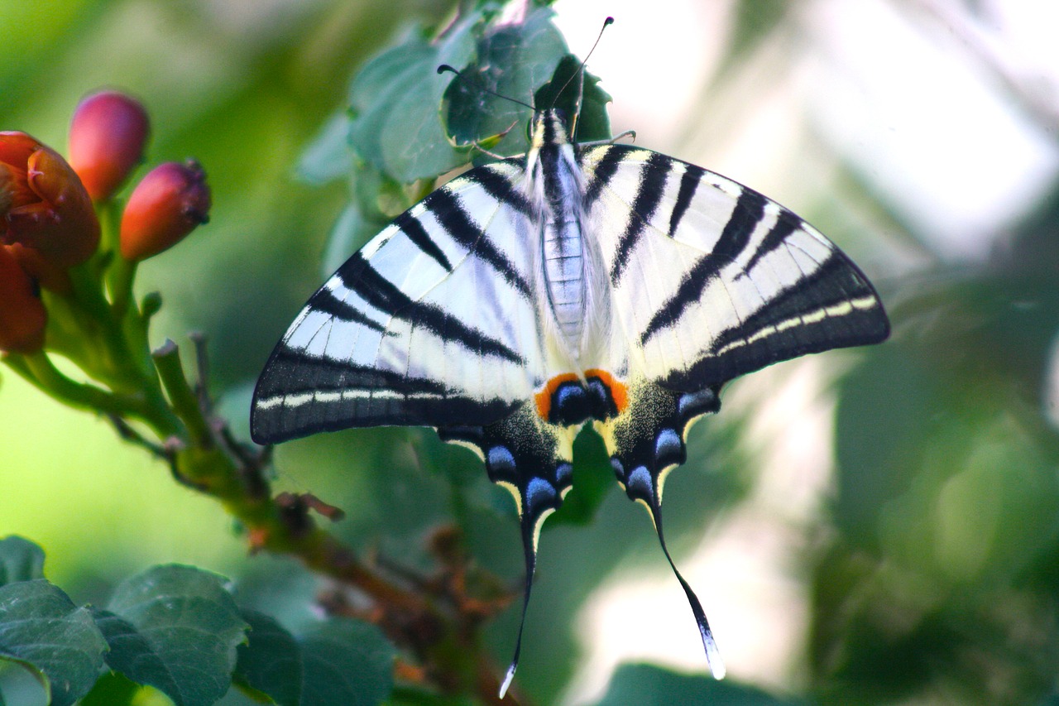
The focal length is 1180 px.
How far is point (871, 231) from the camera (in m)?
0.174
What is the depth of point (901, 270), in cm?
16.9
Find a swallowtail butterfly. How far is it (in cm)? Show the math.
Location: (563, 321)
Opposite edges: (261, 374), (860, 274)
Size in the image = √((860 - 261)² + (374 - 274)²) = 607 px
Actual size ≈ 6.6 cm
Distance from the camera = focal length × actual size / size in the image = 1180 × 6.6 / 607 = 12.8 cm
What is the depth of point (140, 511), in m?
0.185
